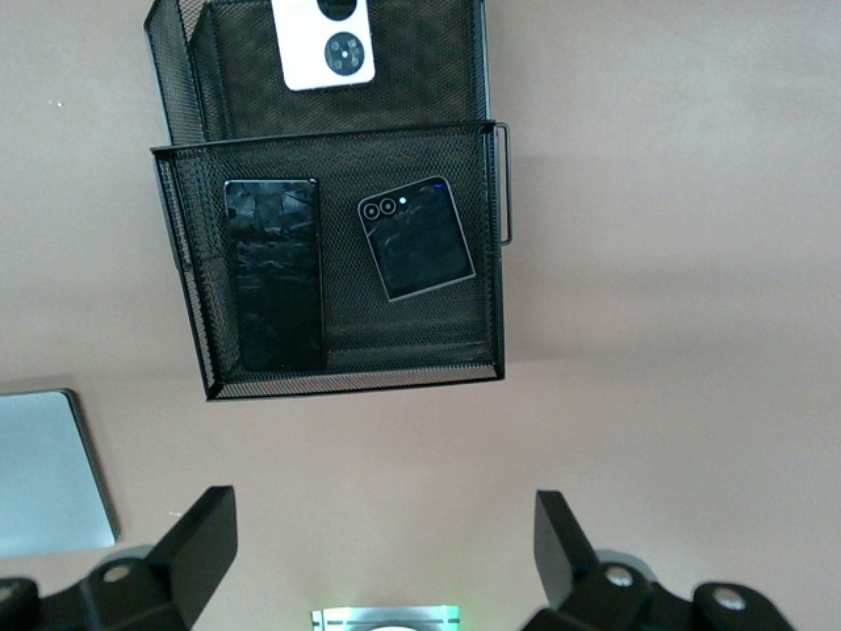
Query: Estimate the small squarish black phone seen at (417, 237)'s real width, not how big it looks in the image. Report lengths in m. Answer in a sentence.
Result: Measured across, the small squarish black phone seen at (417, 237) comes to 0.08 m.
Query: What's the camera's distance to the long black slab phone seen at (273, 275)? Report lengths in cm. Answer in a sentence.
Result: The distance from the camera to the long black slab phone seen at (273, 275) is 41 cm.
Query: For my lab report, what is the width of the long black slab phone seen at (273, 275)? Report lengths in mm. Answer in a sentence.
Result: The width of the long black slab phone seen at (273, 275) is 72 mm.
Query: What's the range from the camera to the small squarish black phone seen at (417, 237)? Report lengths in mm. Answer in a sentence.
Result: The estimated depth of the small squarish black phone seen at (417, 237) from the camera is 415 mm.
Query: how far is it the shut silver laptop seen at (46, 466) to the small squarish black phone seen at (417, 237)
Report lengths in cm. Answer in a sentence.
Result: The estimated distance from the small squarish black phone seen at (417, 237) to the shut silver laptop seen at (46, 466) is 54 cm.
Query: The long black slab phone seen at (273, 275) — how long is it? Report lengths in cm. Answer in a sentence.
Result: Measured along its longest side, the long black slab phone seen at (273, 275) is about 15 cm.
